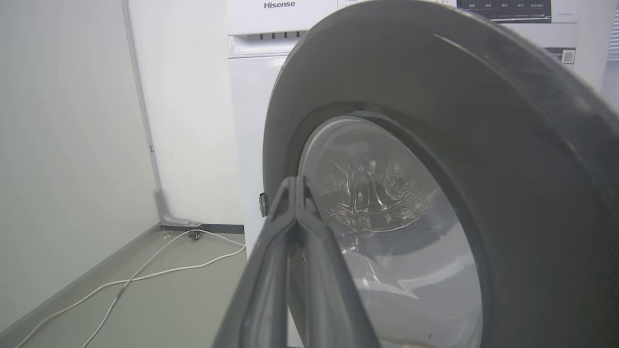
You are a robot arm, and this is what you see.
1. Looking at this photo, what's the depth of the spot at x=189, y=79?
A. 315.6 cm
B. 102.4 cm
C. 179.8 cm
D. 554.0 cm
B. 102.4 cm
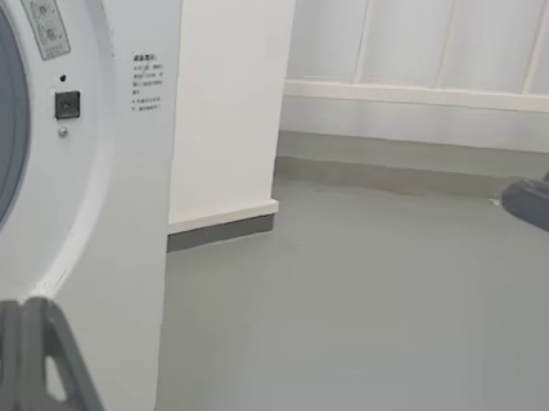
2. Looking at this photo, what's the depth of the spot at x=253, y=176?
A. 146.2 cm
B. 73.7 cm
A. 146.2 cm
